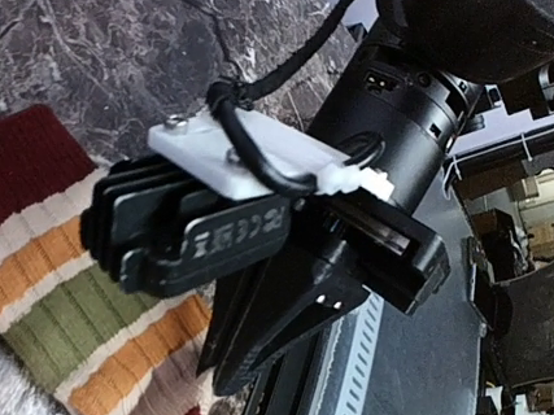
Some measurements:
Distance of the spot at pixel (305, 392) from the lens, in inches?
11.2 in

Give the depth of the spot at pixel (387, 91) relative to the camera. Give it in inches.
6.2 in

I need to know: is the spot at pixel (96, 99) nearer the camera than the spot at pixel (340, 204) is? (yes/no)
No

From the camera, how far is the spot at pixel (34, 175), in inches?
6.4 in

